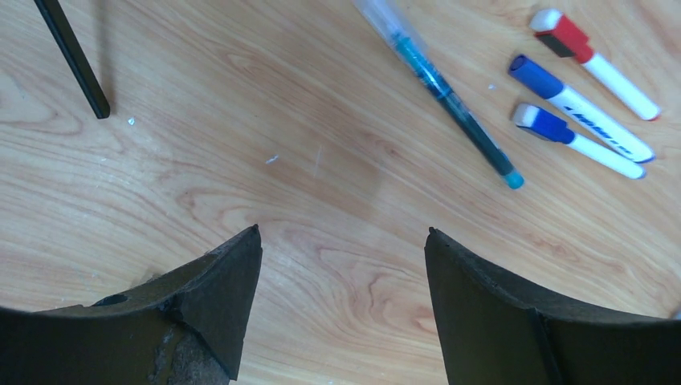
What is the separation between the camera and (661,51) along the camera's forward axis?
0.211 m

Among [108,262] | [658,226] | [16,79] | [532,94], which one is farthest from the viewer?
[658,226]

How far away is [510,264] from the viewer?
0.231 meters

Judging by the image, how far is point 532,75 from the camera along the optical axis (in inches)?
7.27

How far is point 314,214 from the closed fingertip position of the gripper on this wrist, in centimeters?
4.2

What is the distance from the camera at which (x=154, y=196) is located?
166 mm

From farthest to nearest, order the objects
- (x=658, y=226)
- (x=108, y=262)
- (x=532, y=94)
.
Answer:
(x=658, y=226), (x=532, y=94), (x=108, y=262)

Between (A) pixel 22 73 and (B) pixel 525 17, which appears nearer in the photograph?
(A) pixel 22 73

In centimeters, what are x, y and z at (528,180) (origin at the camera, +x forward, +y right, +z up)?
(21.5, 11.3, 0.9)

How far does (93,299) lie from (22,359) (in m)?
0.160

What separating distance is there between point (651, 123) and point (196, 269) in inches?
11.16

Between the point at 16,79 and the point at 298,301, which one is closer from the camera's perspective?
the point at 16,79

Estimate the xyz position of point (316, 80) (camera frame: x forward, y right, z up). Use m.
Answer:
(0.168, -0.015, 0.056)

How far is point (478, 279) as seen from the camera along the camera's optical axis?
92mm

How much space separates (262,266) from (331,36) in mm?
123

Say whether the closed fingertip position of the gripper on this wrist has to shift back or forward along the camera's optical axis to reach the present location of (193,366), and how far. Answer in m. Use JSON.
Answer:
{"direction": "back", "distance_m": 0.067}

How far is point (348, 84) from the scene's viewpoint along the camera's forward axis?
17.3cm

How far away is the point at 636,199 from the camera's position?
0.242 meters

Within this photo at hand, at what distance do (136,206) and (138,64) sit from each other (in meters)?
0.065

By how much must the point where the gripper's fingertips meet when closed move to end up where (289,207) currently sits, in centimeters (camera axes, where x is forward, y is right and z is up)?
(3.4, -2.9, 1.1)

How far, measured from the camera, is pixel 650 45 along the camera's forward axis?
0.208m

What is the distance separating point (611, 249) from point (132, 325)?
300mm

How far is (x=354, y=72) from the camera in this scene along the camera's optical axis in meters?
0.172

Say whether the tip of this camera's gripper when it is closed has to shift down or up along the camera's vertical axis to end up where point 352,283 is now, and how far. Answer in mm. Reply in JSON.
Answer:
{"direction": "down", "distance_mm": 35}

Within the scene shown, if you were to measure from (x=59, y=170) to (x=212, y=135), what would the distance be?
0.221ft

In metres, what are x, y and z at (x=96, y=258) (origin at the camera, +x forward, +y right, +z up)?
(0.167, -0.122, -0.031)

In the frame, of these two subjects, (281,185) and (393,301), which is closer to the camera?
(281,185)
